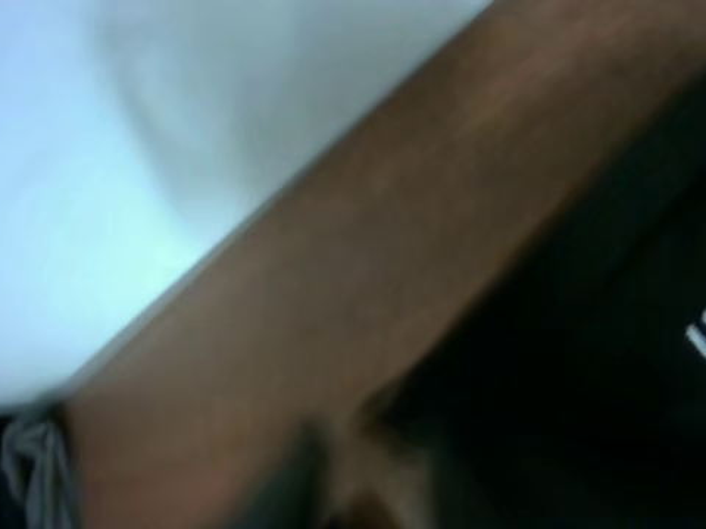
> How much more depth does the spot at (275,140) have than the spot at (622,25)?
Around 7.2cm.
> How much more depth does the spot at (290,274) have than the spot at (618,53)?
Around 10.6cm.
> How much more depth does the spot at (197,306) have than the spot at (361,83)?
Around 12.0cm.
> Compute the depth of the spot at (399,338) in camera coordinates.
Around 19.6cm.
